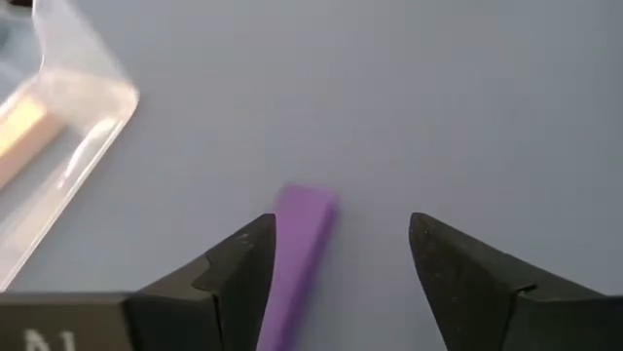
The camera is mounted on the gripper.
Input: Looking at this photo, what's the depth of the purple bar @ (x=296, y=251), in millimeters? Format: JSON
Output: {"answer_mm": 138}
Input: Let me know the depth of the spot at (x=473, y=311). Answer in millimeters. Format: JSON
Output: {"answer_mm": 72}
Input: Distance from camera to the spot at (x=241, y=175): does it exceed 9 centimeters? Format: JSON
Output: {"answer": true}
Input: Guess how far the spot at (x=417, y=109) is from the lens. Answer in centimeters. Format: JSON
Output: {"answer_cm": 16.7}
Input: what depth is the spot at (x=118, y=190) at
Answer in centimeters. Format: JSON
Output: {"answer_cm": 18.3}
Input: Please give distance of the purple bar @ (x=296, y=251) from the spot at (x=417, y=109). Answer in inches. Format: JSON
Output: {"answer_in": 3.8}
